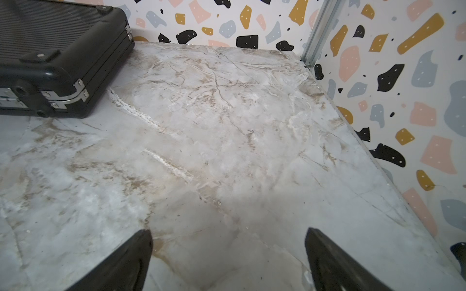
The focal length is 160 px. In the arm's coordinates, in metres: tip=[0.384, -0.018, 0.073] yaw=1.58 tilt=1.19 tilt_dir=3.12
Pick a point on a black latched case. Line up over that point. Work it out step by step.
Black latched case: at (67, 44)
Where the gripper would land: (223, 257)
Gap right in the picture ≈ -0.198 m
Gap up in the picture ≈ 0.182 m
Picture right, in the arm's axes = (cos(yaw), sin(yaw)) = (cos(1.58), sin(1.58)) = (-0.009, 1.000)
Picture up, in the arm's axes = (-sin(yaw), cos(yaw)) = (-1.000, -0.009)
Move = gap right * picture right + gap up * picture up = -0.198 * (-0.009, 1.000) + 0.182 * (-1.000, -0.009) = (-0.180, -0.200) m
New position = tip + move = (0.384, -0.018) + (-0.180, -0.200) = (0.204, -0.218) m
Distance to move = sqrt((-0.180)^2 + (-0.200)^2) = 0.269 m
Lined up before moving (within 0.02 m)? 0.269 >= 0.02, so no
